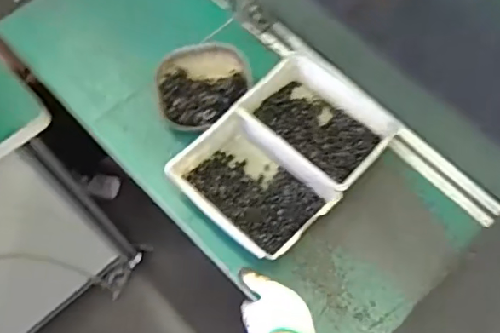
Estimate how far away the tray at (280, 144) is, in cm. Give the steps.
Endpoints: (210, 220), (349, 83)
Physical span: about 28.0 cm
Span in the image = sqrt((349 - 210)^2 + (220 - 83)^2) = 195 px
Focal length: about 530 px
Distance = focal length * physical span / span in the image = 530 * 28.0 / 195 = 76.1 cm
